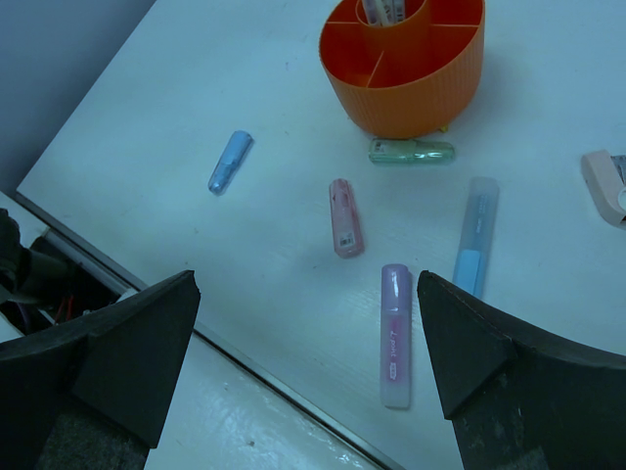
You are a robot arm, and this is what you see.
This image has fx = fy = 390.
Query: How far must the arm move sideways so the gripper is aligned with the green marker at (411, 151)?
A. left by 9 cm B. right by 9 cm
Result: B.
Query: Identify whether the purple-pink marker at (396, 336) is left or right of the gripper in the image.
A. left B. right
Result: B.
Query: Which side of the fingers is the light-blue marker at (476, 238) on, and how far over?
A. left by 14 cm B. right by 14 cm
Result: B.
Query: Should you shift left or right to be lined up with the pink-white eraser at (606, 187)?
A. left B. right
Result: B.
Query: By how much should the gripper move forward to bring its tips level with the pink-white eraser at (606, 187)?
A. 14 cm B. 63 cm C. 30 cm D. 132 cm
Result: A.
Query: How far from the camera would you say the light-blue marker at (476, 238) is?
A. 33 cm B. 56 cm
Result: A.
